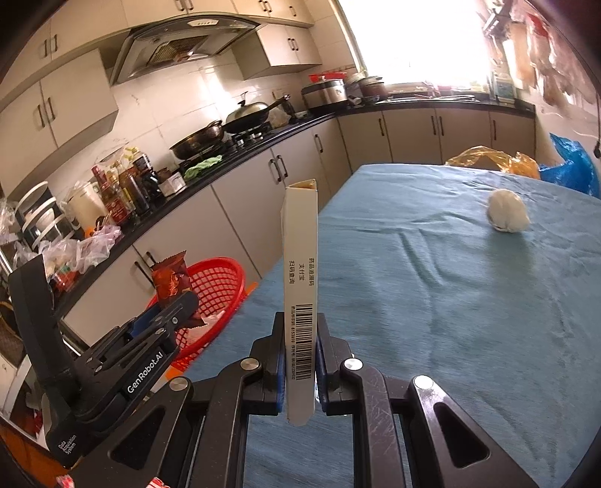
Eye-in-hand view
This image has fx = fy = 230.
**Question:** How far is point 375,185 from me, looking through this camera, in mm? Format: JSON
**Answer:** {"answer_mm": 419}

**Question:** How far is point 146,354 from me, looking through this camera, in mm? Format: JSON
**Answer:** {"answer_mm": 100}

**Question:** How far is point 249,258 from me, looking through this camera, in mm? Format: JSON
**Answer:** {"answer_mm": 1087}

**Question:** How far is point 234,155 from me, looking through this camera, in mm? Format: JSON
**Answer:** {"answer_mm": 935}

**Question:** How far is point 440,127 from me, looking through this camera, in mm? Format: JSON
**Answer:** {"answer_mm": 1057}

